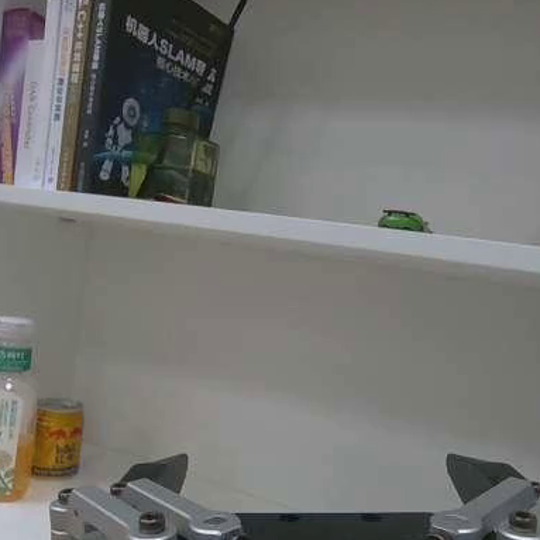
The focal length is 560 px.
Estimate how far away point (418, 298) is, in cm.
64.8
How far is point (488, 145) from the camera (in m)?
0.609
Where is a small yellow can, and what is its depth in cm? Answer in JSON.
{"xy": [57, 437], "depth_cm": 67.8}
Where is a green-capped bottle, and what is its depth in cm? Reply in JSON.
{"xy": [0, 409], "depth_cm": 59.3}
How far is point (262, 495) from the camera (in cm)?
73.2
